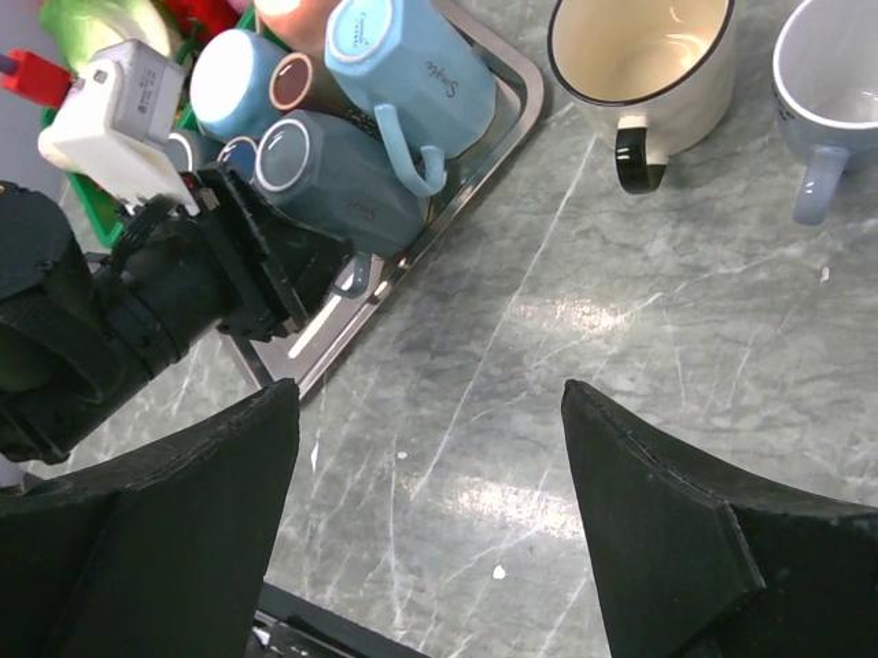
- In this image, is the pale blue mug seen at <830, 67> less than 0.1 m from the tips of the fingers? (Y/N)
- N
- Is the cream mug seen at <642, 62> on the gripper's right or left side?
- Right
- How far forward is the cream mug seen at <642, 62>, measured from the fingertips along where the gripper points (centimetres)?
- Approx. 26.5 cm
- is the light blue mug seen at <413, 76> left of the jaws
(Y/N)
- Y
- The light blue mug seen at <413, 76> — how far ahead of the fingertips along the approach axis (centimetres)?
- Approx. 24.1 cm
